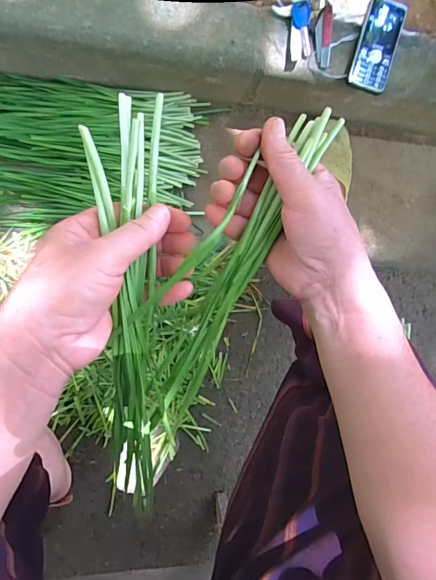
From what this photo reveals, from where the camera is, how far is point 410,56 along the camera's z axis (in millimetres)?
603

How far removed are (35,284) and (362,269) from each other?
205 millimetres

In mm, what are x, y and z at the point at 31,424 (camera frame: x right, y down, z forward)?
(-104, 75, 224)

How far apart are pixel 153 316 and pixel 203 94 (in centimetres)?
49.1

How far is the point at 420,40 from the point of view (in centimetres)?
60.3

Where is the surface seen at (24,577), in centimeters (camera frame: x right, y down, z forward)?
(-16.4, 24.3, 34.3)

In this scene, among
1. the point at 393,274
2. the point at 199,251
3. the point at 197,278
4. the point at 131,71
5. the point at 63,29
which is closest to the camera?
the point at 199,251

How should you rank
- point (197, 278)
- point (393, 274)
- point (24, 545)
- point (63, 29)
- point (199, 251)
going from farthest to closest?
point (393, 274) > point (63, 29) > point (24, 545) > point (197, 278) > point (199, 251)

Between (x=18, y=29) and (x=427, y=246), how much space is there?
749mm

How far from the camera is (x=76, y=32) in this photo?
1.759 feet

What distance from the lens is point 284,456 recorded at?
16.13 inches

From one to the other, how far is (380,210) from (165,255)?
0.580 metres

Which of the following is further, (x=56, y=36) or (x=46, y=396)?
(x=56, y=36)

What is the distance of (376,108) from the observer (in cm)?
66.9

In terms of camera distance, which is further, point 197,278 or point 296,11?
point 296,11

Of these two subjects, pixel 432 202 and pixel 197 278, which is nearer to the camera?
pixel 197 278

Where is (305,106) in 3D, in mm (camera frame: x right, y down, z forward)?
(143, -301, 661)

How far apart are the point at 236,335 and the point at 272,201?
43.1 cm

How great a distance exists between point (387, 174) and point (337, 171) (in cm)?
13.2

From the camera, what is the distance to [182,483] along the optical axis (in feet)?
2.303

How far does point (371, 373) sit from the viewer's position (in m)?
0.270

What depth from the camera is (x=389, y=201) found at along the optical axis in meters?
0.759

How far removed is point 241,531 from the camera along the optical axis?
0.403m
